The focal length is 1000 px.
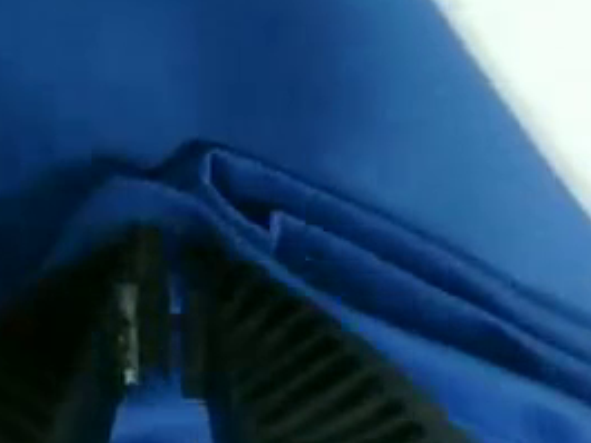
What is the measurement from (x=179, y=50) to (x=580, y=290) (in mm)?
63

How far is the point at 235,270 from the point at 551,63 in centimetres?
4.8

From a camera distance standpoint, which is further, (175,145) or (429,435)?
(175,145)

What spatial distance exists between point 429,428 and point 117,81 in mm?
57

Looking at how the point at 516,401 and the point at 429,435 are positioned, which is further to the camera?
the point at 516,401

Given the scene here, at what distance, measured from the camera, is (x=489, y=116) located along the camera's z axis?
0.13 m

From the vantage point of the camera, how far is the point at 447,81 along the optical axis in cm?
12.7

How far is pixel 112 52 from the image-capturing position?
123mm

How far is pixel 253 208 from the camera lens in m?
0.13

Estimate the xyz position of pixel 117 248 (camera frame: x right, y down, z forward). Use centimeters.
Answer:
(-2.3, 0.3, 12.7)

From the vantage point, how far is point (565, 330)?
0.462 feet

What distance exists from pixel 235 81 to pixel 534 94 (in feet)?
0.12

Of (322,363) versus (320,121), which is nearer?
(322,363)

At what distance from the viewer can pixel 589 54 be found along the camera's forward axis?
0.13 m

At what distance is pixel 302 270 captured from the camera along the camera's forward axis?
0.13 metres

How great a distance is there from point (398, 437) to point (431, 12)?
53 millimetres

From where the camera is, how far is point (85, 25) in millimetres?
122

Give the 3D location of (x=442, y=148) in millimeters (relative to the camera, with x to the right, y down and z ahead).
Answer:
(19, -9, 130)

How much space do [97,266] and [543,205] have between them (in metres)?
0.06

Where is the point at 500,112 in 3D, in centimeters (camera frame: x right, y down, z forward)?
(2.6, -1.4, 12.9)

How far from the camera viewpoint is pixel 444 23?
0.12 meters
